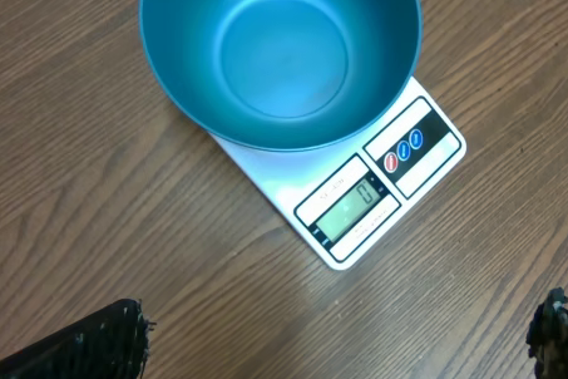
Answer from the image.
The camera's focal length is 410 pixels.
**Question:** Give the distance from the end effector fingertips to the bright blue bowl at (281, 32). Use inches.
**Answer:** 10.3 inches

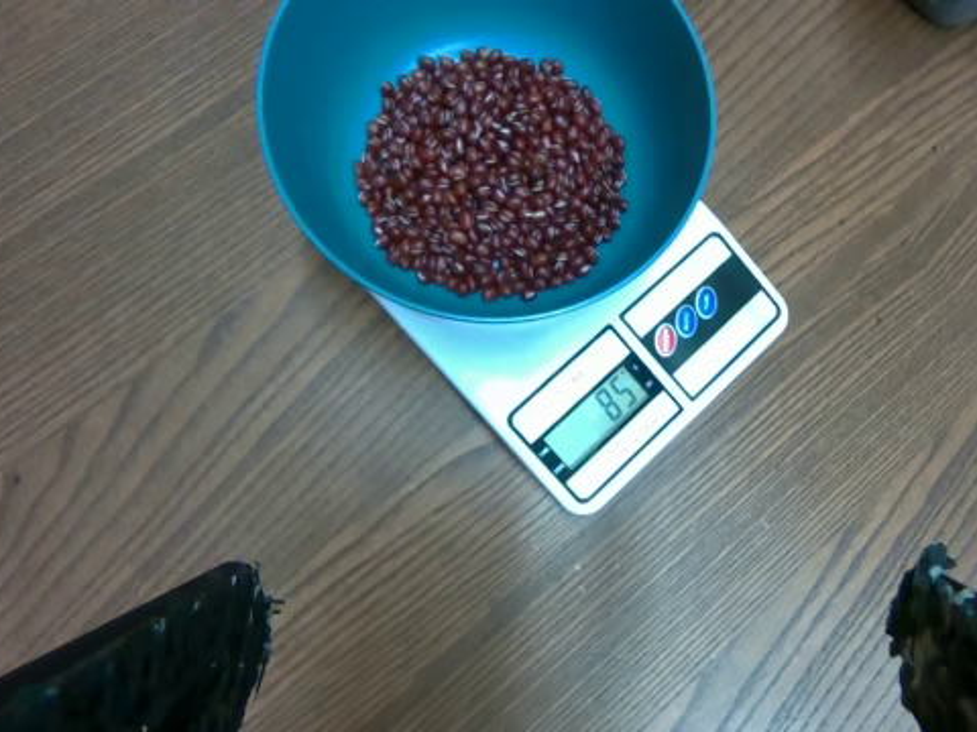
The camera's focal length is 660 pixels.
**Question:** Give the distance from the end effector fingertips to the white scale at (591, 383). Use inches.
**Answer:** 8.7 inches

